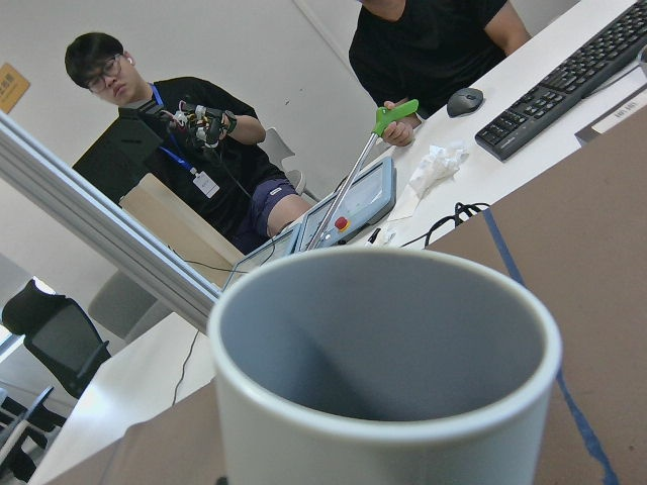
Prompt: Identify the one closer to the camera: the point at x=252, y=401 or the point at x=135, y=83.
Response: the point at x=252, y=401

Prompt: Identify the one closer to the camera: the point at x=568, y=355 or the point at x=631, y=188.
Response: the point at x=568, y=355

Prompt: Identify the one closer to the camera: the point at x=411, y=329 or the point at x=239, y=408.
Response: the point at x=239, y=408

